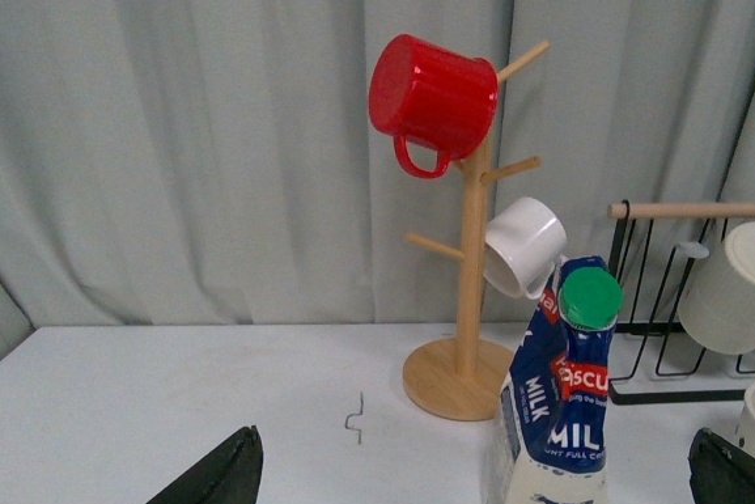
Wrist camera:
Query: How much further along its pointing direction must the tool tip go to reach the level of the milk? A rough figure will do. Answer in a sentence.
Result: The forward distance from the fingertips along the gripper's axis to the milk is 132 millimeters.
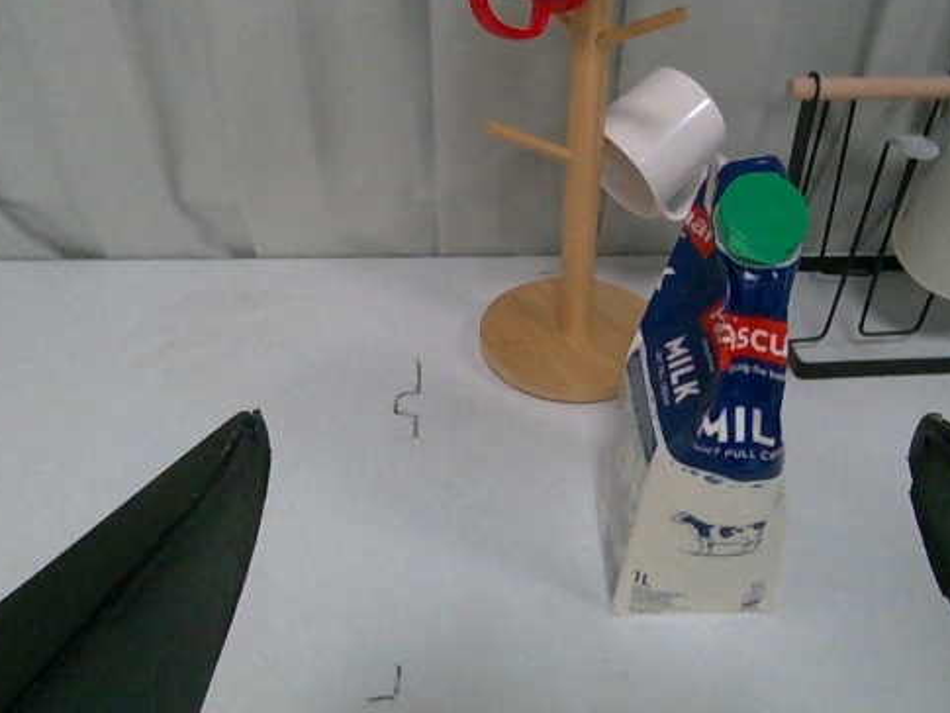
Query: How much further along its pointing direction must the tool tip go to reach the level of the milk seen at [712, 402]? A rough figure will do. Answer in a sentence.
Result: The forward distance from the fingertips along the gripper's axis to the milk seen at [712, 402] is 133 millimeters.
